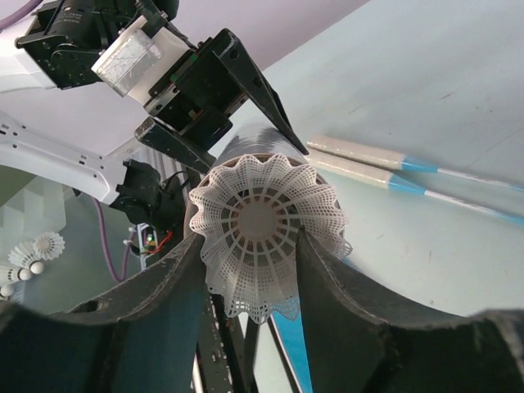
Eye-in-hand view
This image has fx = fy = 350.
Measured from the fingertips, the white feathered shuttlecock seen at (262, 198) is 1.8cm away.
